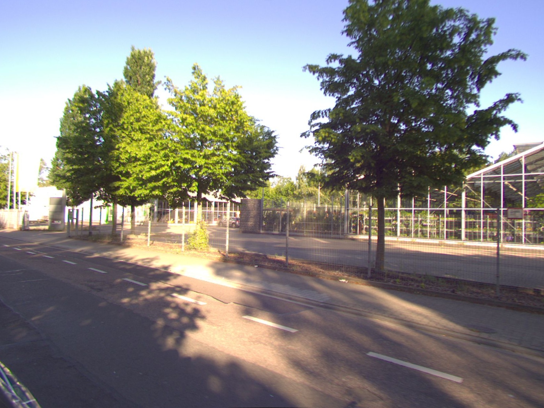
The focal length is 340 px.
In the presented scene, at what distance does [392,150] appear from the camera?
303 inches

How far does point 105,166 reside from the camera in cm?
1855

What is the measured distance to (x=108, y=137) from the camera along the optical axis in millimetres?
17941

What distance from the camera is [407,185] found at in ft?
25.6

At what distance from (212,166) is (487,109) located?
305 inches

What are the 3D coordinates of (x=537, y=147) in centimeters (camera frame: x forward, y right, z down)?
(1768, 1382, -287)

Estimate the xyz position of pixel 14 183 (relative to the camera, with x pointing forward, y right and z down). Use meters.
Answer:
(34.36, -26.13, -1.98)

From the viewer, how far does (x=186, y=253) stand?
1129cm

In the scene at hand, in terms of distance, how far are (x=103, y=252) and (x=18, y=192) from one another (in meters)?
31.8

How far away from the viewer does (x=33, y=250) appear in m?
11.2

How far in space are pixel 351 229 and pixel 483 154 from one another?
18191 mm

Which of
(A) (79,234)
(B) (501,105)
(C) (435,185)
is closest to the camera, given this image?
(C) (435,185)

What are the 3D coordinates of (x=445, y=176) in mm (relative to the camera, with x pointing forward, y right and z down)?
(7636, 3907, -600)

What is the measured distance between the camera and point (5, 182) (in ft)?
114

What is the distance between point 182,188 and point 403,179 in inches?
361

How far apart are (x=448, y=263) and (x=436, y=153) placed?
15.9 feet

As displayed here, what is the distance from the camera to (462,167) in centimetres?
767

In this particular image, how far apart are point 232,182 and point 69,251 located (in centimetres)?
588

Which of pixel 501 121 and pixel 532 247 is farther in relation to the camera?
pixel 532 247

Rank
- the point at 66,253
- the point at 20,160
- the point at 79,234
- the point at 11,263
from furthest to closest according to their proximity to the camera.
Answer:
the point at 20,160 > the point at 79,234 > the point at 66,253 > the point at 11,263

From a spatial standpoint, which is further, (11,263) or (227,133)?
(227,133)

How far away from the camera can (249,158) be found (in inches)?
465
